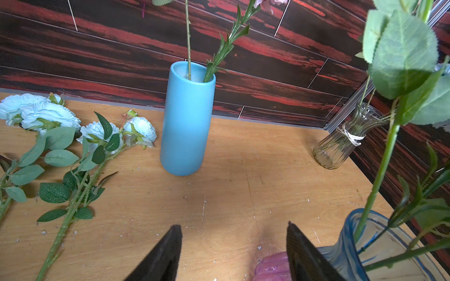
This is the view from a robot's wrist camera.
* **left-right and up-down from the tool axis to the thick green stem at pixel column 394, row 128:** right by 0.145 meters, up by 0.036 meters
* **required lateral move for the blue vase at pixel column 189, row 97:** left
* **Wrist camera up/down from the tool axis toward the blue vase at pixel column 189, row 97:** up
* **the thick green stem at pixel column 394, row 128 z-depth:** 0.139 meters
